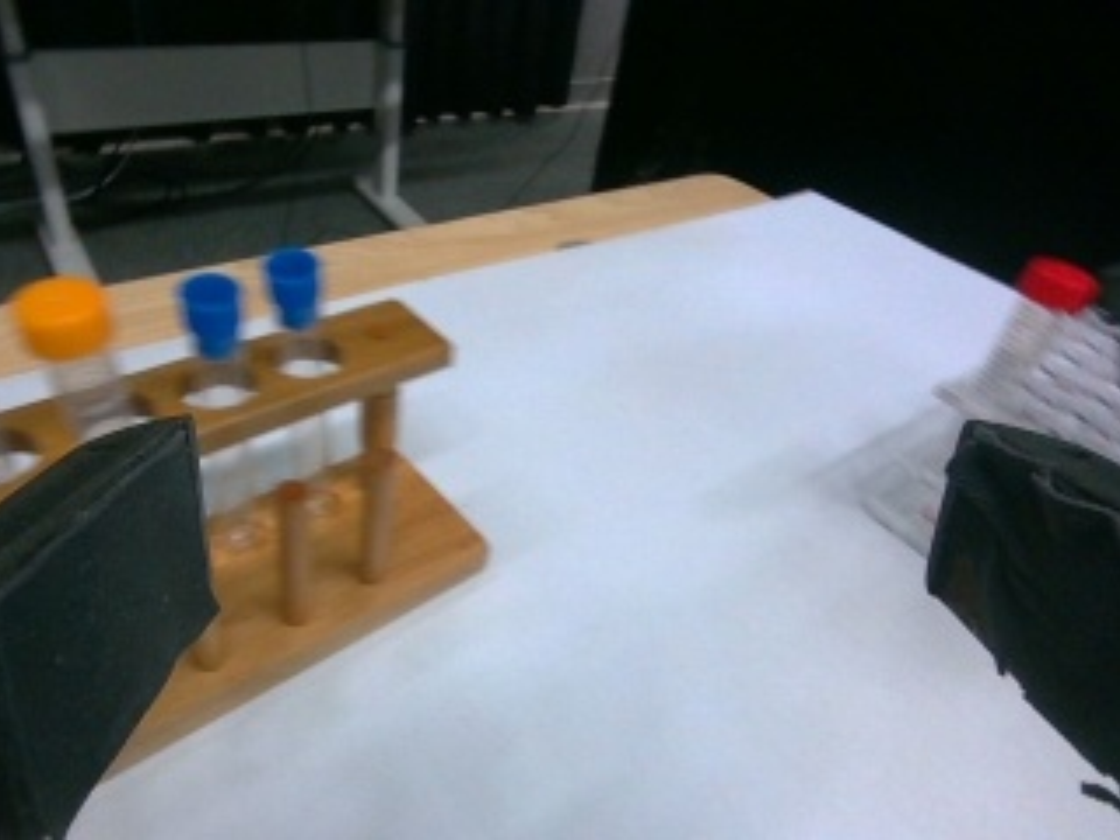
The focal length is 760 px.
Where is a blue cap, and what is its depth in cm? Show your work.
Position in the image: (211, 288)
Edge pixels: (210, 274), (210, 358)
Span in pixels = 358 − 274 = 84 px
Actual span ≈ 2.2 cm
Depth = focal length × actual span / span in pixels = 760 × 2.2 / 84 = 19.9 cm
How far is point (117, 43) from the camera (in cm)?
164.0
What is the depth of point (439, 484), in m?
0.324
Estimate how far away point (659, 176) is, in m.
1.593
